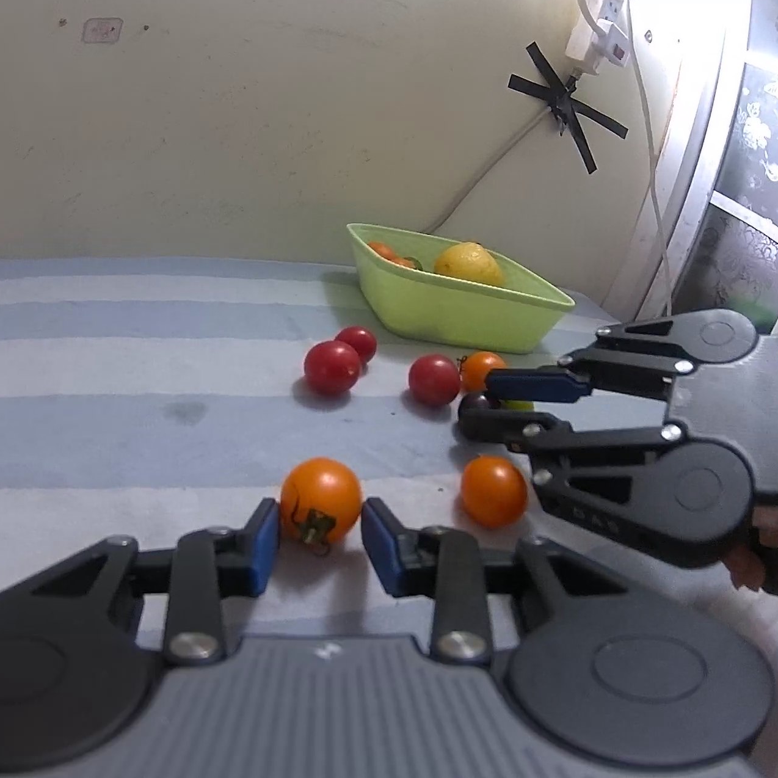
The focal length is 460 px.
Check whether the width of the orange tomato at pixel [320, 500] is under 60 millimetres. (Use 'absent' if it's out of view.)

yep

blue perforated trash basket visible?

nope

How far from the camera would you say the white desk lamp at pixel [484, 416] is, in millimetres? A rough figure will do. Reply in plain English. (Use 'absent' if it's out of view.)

absent

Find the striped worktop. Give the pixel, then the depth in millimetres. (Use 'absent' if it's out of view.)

[73, 411], 201 millimetres

